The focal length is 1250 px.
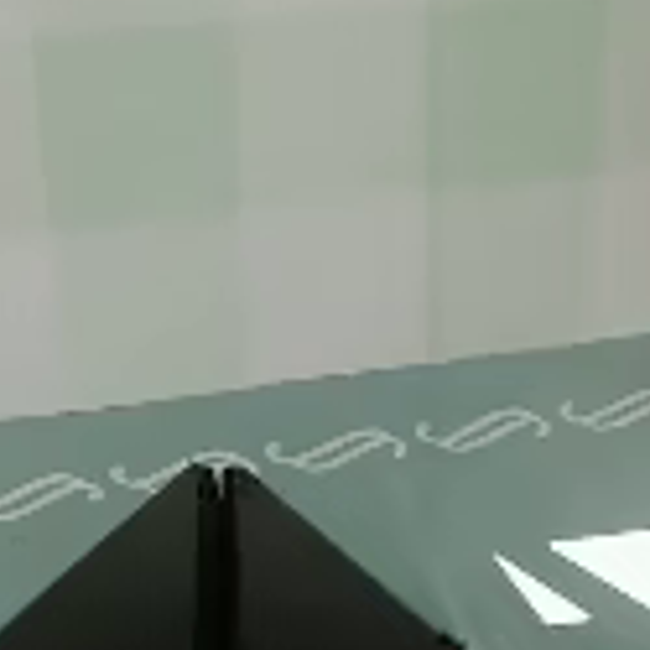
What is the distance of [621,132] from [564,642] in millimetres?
130

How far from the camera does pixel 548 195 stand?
279 mm

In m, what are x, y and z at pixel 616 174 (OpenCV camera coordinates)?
(0.064, -0.033, 0.282)

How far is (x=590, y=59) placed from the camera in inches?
10.67

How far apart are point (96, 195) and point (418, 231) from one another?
0.07 m

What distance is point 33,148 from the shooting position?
0.25 metres

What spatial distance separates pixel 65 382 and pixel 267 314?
0.151 ft

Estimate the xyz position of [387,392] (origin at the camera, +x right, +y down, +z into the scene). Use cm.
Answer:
(1.4, 1.5, 28.5)

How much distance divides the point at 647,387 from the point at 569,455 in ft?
0.08

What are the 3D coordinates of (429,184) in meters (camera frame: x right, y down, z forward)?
(0.022, -0.030, 0.271)

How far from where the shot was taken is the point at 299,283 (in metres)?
0.27

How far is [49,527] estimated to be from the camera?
0.28 metres

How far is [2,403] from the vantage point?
0.862ft

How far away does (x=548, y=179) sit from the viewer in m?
0.28

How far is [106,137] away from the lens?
250 mm

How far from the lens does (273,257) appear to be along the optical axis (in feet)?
0.88
